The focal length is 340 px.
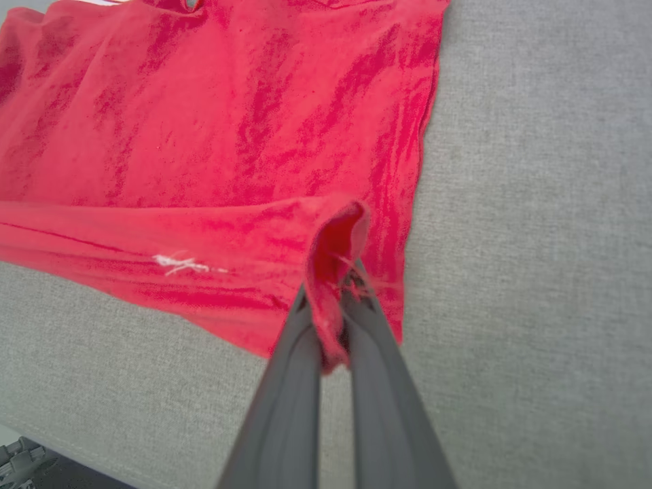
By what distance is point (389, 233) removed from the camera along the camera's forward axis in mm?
175

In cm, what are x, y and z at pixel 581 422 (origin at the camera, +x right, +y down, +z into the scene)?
(11.1, 7.7, 13.9)

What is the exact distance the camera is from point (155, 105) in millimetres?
238

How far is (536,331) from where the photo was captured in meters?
0.151

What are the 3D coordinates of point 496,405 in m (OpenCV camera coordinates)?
(0.077, 0.073, 0.148)

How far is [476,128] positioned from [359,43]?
0.305ft

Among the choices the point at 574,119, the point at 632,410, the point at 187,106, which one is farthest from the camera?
the point at 187,106

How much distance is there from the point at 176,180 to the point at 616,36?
0.288 m

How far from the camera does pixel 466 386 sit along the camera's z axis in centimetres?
15.2

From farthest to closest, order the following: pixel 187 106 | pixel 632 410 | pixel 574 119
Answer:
pixel 187 106 → pixel 574 119 → pixel 632 410

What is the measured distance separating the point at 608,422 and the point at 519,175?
0.396ft

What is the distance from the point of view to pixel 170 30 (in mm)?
252

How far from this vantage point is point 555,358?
14.7 cm

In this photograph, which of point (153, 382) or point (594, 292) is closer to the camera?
point (594, 292)

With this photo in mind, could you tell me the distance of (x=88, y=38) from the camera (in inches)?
10.89

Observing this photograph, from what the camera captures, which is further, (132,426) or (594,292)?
(132,426)

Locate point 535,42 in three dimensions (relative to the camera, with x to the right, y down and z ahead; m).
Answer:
(0.131, -0.126, 0.200)

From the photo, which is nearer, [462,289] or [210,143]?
[462,289]

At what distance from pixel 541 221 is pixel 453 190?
4.6 centimetres

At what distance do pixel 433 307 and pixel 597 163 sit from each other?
11.5cm

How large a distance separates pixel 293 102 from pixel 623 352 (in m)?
0.219

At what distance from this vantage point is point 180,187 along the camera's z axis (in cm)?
21.1

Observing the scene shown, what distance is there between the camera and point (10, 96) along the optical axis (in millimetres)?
278
